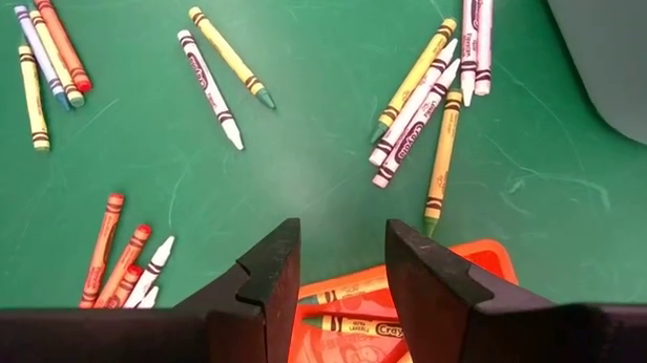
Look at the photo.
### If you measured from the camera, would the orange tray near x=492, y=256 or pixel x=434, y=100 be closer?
orange tray near x=492, y=256

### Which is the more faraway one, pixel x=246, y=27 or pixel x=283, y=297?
pixel x=246, y=27

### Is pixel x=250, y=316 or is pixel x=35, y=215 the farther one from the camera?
pixel x=35, y=215

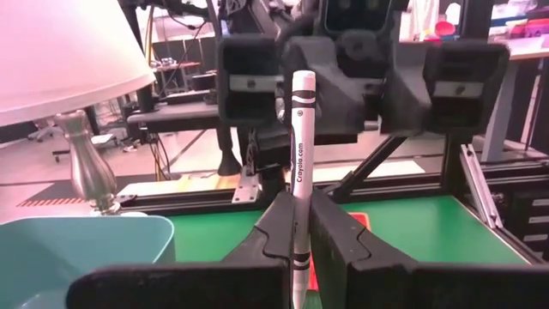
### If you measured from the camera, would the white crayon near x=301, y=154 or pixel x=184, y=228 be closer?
white crayon near x=301, y=154

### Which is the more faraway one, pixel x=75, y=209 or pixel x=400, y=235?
pixel x=75, y=209

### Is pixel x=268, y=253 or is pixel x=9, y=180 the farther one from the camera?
pixel x=9, y=180

